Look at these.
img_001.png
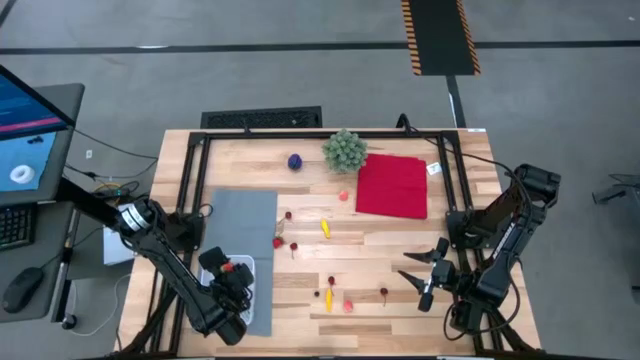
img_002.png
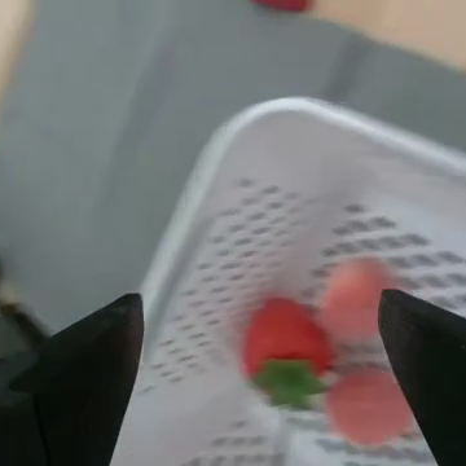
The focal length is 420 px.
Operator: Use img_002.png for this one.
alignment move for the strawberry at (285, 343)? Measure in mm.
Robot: Right 16 millimetres and down 45 millimetres.
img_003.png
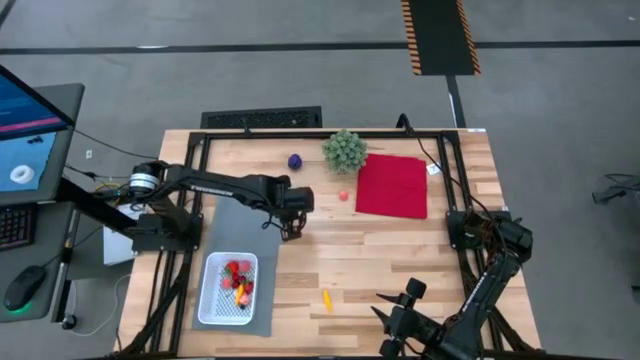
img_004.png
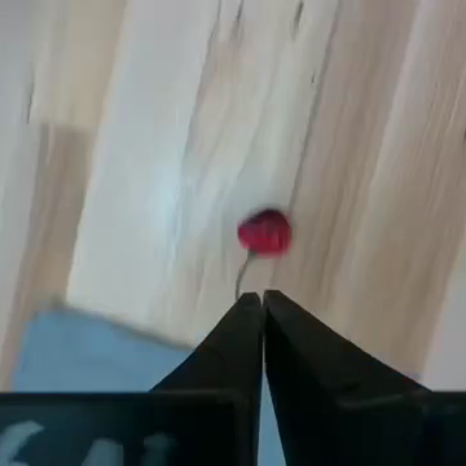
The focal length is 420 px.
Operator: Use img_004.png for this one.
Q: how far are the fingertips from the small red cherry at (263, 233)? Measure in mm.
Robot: 87 millimetres.
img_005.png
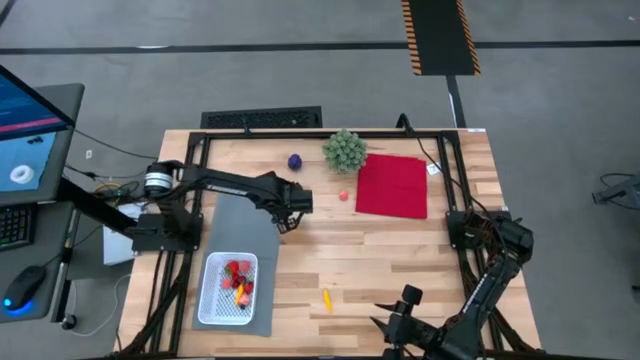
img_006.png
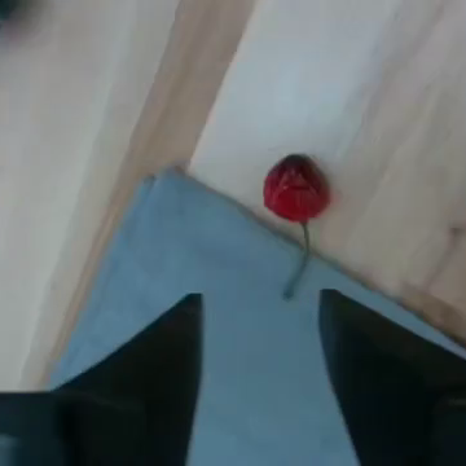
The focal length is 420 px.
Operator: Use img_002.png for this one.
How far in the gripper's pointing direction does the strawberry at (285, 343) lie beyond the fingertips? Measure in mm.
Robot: 51 millimetres.
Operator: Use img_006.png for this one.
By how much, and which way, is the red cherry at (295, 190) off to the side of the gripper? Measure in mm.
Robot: Right 16 millimetres.
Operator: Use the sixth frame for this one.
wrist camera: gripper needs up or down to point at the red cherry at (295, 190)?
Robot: Up.
